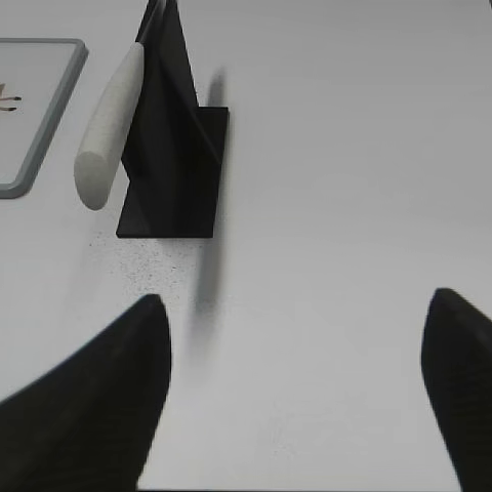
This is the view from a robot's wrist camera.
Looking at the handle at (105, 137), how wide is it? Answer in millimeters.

roughly 22mm

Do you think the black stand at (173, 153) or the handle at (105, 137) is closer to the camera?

the handle

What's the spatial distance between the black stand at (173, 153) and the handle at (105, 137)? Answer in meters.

roughly 0.129m

